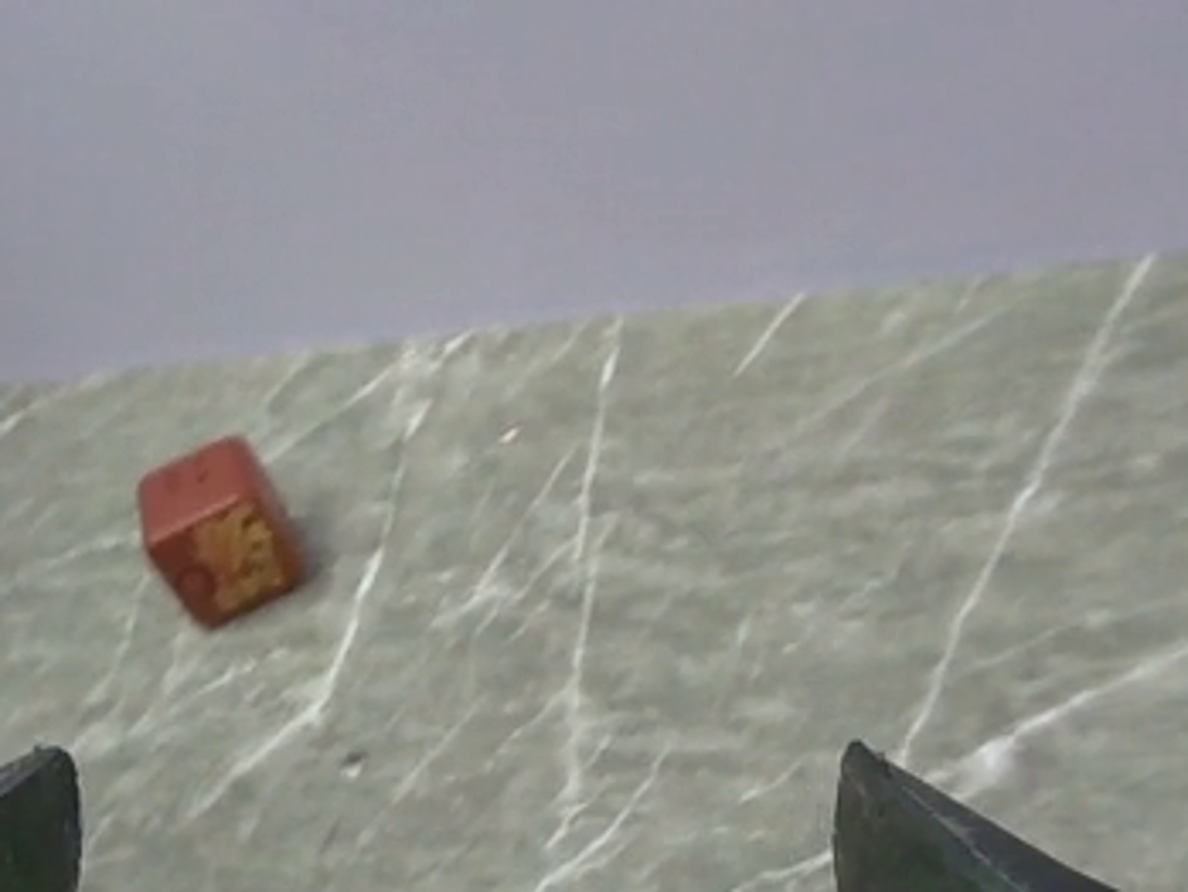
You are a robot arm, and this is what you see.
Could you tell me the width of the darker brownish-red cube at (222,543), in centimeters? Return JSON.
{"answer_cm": 6.0}
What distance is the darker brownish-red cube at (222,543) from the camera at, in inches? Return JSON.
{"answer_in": 23.0}
